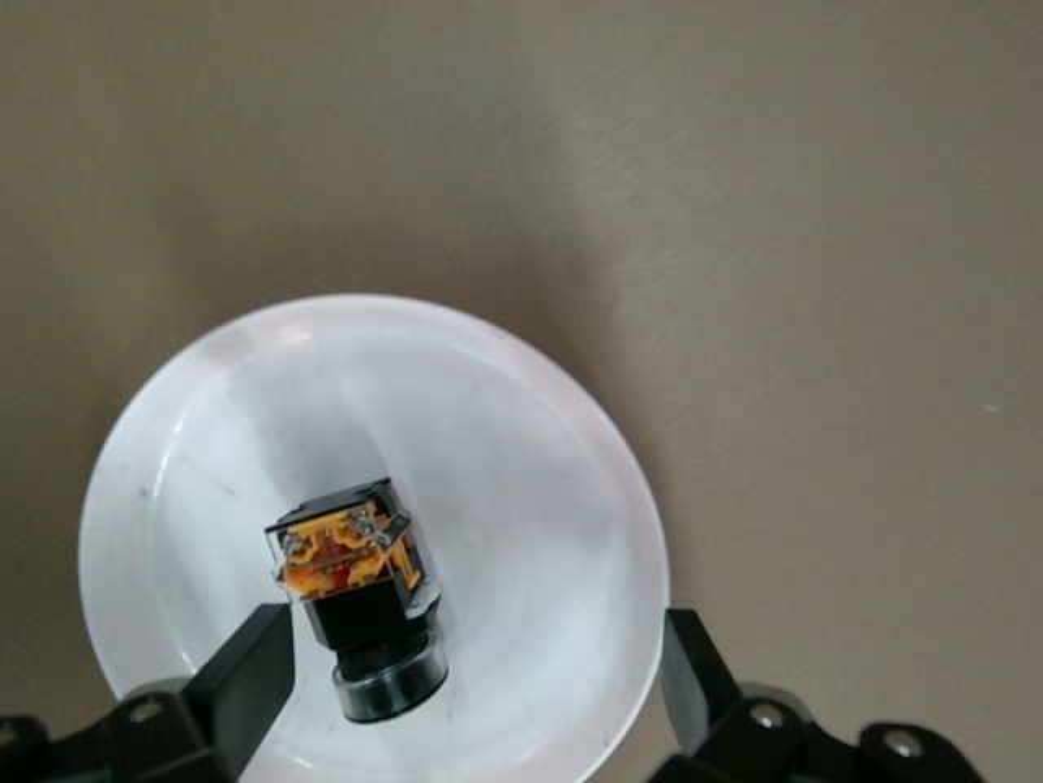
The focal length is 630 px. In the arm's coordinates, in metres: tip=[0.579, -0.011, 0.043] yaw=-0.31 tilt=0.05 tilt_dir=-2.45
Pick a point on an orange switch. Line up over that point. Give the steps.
Orange switch: pixel (354, 599)
Spot straight below the gripper: (494, 558)
Gap right in the picture ≈ -0.039 m
Gap up in the picture ≈ -0.002 m
Picture right, in the arm's axes = (cos(yaw), sin(yaw)) = (cos(-0.31), sin(-0.31)) = (0.952, -0.305)
Picture up, in the arm's axes = (-sin(yaw), cos(yaw)) = (0.305, 0.952)
Move = gap right × picture right + gap up × picture up = -0.039 × (0.952, -0.305) + (-0.002) × (0.305, 0.952) = (-0.038, 0.010) m
Target = tip + move = (0.579, -0.011) + (-0.038, 0.010) = (0.541, -0.001) m
Length of the move = √((-0.038)² + 0.010²) = 0.039 m
Lined up to begin with (within 0.02 m)? 0.039 ≥ 0.02, so no
